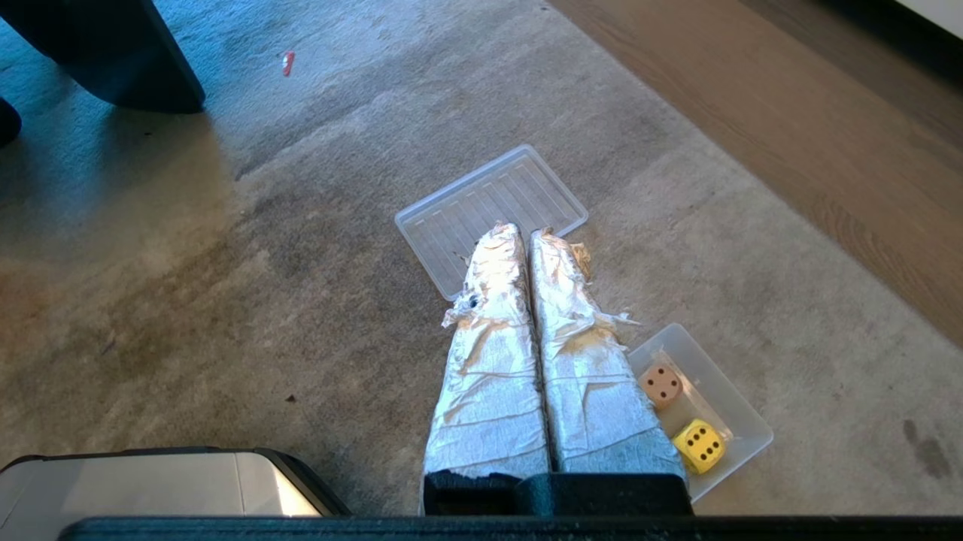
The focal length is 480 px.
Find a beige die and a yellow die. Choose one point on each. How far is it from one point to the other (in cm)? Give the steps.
Beige die: at (661, 386), depth ≈ 62.0 cm
Yellow die: at (698, 445), depth ≈ 58.9 cm
Gap across the image ≈ 7.4 cm
Depth gap = 62.0 - 58.9 = 3.1 cm
Straight-line distance = √(gap across the image² + depth gap²) = √(7.4² + 3.1²) = 8.0 cm
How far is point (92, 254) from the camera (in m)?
0.819
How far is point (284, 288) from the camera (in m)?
0.770
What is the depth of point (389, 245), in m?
0.790
